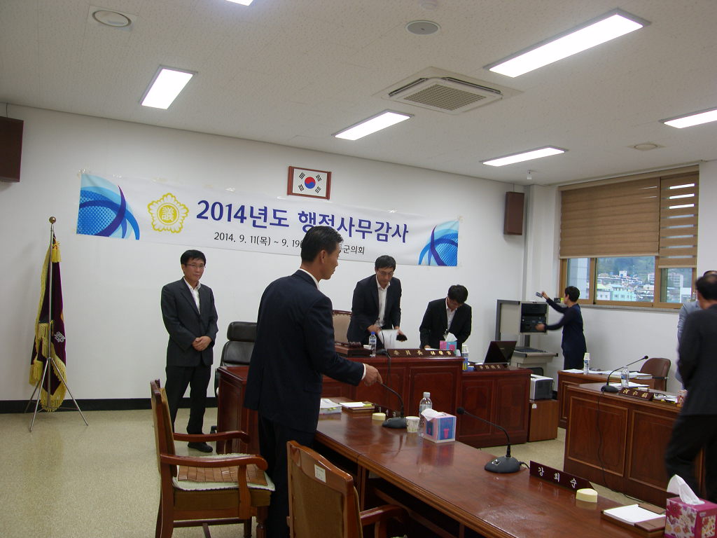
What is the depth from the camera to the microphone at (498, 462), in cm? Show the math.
Edge pixels: (462, 407), (496, 473)
True span across the line of sight ≈ 32.2 cm
Span in pixels = √((496 - 462)² + (473 - 407)²) = 74 px
Focal length ≈ 580 px
Distance = focal length × true span / span in pixels = 580 × 32.2 / 74 = 252.4 cm
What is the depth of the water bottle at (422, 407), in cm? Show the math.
Edge pixels: (424, 391), (421, 433)
True span across the line of sight ≈ 22.2 cm
Span in pixels = √((424 - 421)² + (433 - 391)²) = 42 px
Distance = focal length × true span / span in pixels = 580 × 22.2 / 42 = 306.6 cm
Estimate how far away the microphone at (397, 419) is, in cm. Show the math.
Edge pixels: (389, 387), (391, 428)
True span across the line of sight ≈ 22.9 cm
Span in pixels = √((391 - 389)² + (428 - 387)²) = 41 px
Distance = focal length × true span / span in pixels = 580 × 22.9 / 41 = 324.0 cm
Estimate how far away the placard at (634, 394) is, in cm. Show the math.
Edge pixels: (620, 390), (654, 395)
True span across the line of sight ≈ 26.4 cm
Span in pixels = √((654 - 620)² + (395 - 390)²) = 34 px
Distance = focal length × true span / span in pixels = 580 × 26.4 / 34 = 450.4 cm
